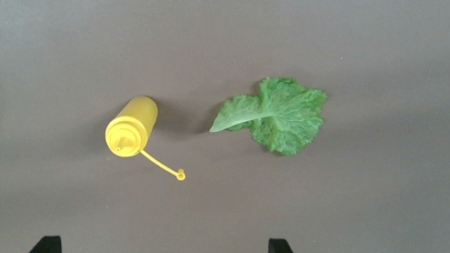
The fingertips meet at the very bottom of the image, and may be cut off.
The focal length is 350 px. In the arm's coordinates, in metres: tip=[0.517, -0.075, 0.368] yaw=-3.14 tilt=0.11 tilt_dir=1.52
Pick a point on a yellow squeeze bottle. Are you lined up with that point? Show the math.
Yellow squeeze bottle: pixel (129, 130)
Going straight down, the gripper lands at: (182, 103)
Gap right in the image ≈ -0.055 m
Gap up in the image ≈ -0.002 m
Image right, in the arm's axes = (cos(yaw), sin(yaw)) = (cos(-3.14), sin(-3.14)) = (-1.000, -0.002)
Image up, in the arm's axes = (-sin(yaw), cos(yaw)) = (0.002, -1.000)
Move = gap right × image right + gap up × image up = -0.055 × (-1.000, -0.002) + (-0.002) × (0.002, -1.000) = (0.055, 0.002) m
Target = tip + move = (0.517, -0.075) + (0.055, 0.002) = (0.572, -0.073) m
Distance to move = √(0.055² + 0.002²) = 0.055 m
Lined up (within 0.02 m)? 0.055 ≥ 0.02, so no
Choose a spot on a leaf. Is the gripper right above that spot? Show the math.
Leaf: pixel (283, 119)
Going straight down, the gripper lands at: (182, 103)
Gap right in the image ≈ 0.146 m
Gap up in the image ≈ -0.020 m
Image right, in the arm's axes = (cos(yaw), sin(yaw)) = (cos(-3.14), sin(-3.14)) = (-1.000, -0.002)
Image up, in the arm's axes = (-sin(yaw), cos(yaw)) = (0.002, -1.000)
Move = gap right × image right + gap up × image up = 0.146 × (-1.000, -0.002) + (-0.020) × (0.002, -1.000) = (-0.146, 0.020) m
Target = tip + move = (0.517, -0.075) + (-0.146, 0.020) = (0.371, -0.055) m
Distance to move = √((-0.146)² + 0.020²) = 0.147 m
Lined up (within 0.02 m)? 0.147 ≥ 0.02, so no
